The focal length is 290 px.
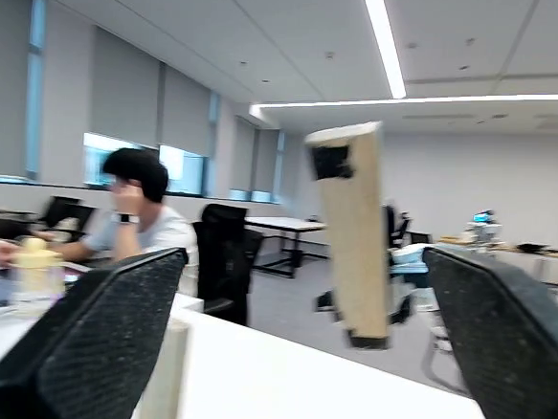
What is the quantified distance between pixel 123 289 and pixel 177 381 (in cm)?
22.2

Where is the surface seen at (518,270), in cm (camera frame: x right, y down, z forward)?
(5.6, 1.4, 6.4)

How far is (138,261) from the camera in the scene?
0.075 m

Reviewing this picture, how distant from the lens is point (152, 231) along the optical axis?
1117mm

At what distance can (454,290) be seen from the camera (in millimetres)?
77

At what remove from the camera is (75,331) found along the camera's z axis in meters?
0.052

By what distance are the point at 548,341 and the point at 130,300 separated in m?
0.090

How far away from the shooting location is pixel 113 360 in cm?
6.1

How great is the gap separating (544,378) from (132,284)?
91mm

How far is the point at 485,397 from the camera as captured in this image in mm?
66

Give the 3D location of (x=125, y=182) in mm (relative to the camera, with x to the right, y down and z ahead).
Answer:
(-544, -94, 1079)

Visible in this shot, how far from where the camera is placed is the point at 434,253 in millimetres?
88

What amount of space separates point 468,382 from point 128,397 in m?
0.086

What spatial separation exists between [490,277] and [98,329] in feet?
0.280

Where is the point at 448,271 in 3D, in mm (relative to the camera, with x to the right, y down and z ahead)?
(49, 18, 80)

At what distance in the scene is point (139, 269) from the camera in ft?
0.241

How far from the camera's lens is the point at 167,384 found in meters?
0.235
